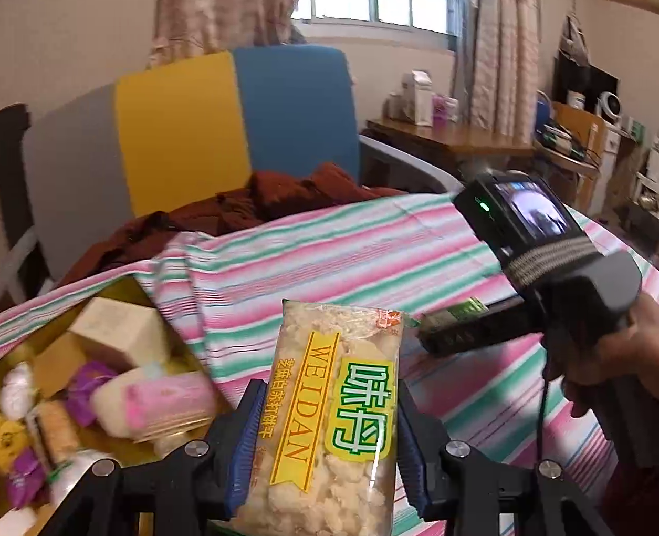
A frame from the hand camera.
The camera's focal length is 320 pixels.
Tell me the distance between the camera and the spot at pixel (x=211, y=243). (in cm)
The depth is 46.2 cm.
For this image, determine the depth of the spot at pixel (x=506, y=105). (in cm)
Roughly 126.1 cm from the viewpoint.
how far away is the spot at pixel (x=73, y=256) from the camera in this shot
(in cm)
The depth is 80.3 cm.
Compare the depth of the spot at pixel (x=396, y=333) and the spot at pixel (x=503, y=244). Which is farther?
Farther: the spot at pixel (x=503, y=244)
the depth at the spot at pixel (x=343, y=374)? (in cm)
I'd say 10.5 cm.
So how far away from us is the spot at pixel (x=482, y=392) in this picture? (in cm)
It's 24.1 cm away.
